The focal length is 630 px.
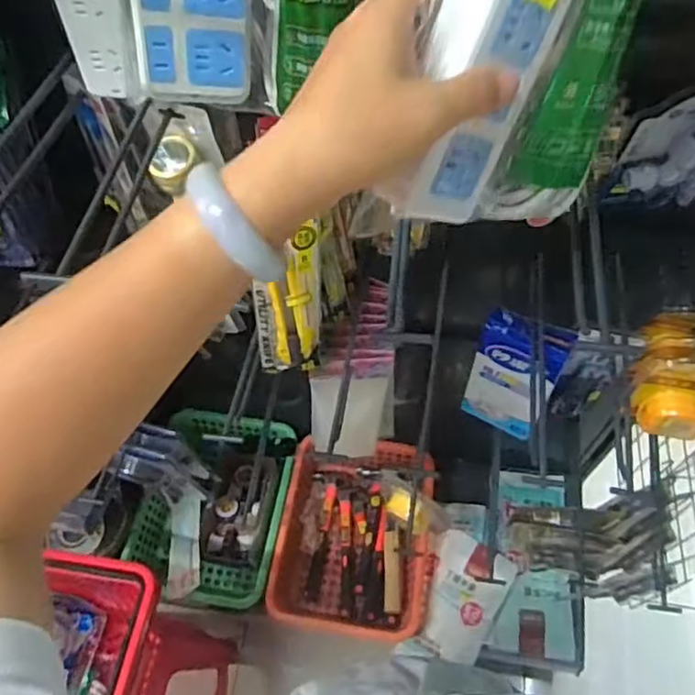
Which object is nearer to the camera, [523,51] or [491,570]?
[523,51]

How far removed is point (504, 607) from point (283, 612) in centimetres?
41.7

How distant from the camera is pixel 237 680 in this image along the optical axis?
1275 millimetres

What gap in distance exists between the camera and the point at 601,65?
31.4 centimetres

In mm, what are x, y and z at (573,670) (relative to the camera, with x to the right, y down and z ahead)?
(420, 601, 1166)

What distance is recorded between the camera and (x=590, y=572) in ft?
2.830

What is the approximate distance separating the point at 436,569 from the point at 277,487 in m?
0.351

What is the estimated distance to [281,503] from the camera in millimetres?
1253

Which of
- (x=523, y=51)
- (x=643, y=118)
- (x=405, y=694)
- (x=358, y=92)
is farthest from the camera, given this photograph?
(x=643, y=118)

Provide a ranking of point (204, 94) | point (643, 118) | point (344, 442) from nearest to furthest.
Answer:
1. point (204, 94)
2. point (643, 118)
3. point (344, 442)

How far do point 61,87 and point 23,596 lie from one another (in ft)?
1.542

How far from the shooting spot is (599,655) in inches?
46.36

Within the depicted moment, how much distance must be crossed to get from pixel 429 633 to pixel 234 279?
1058 mm

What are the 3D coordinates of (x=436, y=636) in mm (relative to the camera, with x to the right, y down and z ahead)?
(164, 529, 1148)

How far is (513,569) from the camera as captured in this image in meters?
1.212

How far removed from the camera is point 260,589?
3.840 feet

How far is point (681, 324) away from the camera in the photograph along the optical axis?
0.739m

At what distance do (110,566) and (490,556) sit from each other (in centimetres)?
75.0

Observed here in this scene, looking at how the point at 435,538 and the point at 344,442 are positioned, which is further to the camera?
the point at 435,538

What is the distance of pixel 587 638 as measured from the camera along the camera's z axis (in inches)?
47.16

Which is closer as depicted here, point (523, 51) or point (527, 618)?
point (523, 51)

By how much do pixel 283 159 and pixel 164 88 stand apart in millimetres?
190

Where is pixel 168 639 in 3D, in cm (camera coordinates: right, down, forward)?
(-28.4, 46.2, 99.3)
